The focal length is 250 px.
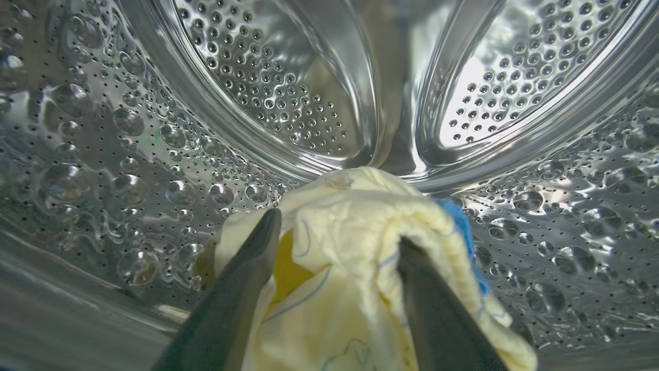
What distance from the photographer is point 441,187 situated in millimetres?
305

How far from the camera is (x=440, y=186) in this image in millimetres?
306

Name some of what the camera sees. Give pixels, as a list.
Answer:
- steel drum (289, 93)
- cream-yellow garment (349, 205)
